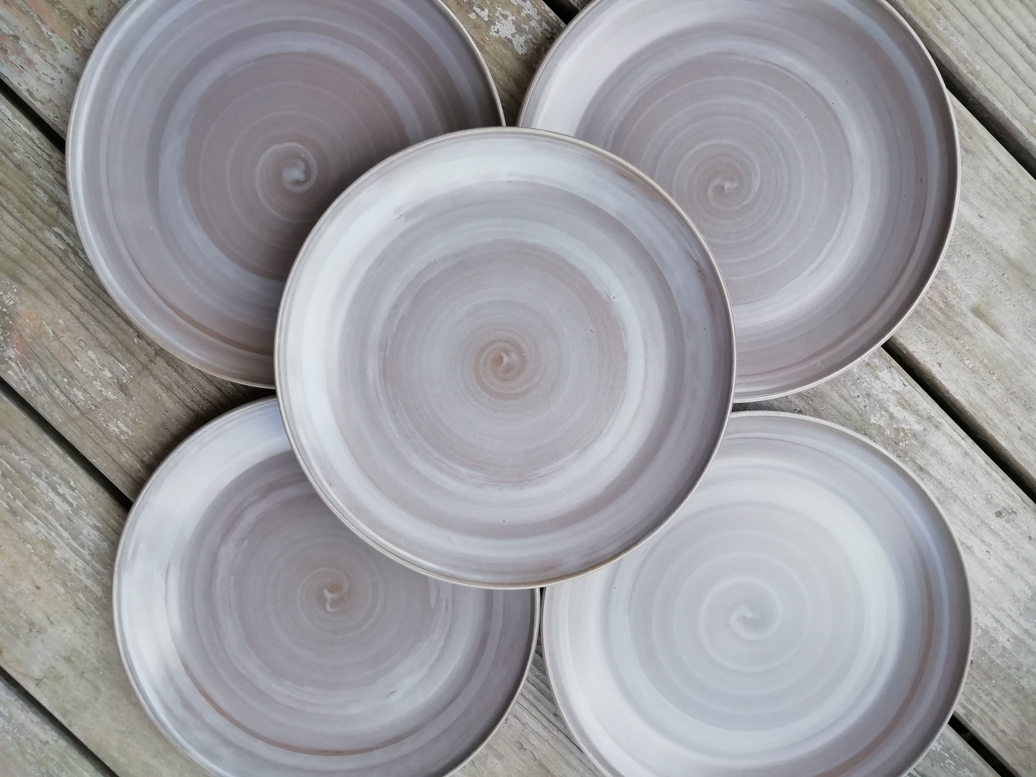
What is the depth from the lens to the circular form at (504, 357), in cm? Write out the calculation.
Edge pixels: (504, 128), (504, 589)
Actual size across the view ≈ 27.7 cm
Size in pixels = 589 − 128 = 461 px
Focal length ≈ 780 px
Depth = focal length × actual size / size in pixels = 780 × 27.7 / 461 = 46.9 cm
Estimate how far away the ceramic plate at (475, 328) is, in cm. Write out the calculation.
Edge pixels: (273, 357), (734, 357)
Actual size across the view ≈ 27.7 cm
Size in pixels = 734 − 273 = 461 px
Depth = focal length × actual size / size in pixels = 780 × 27.7 / 461 = 46.9 cm
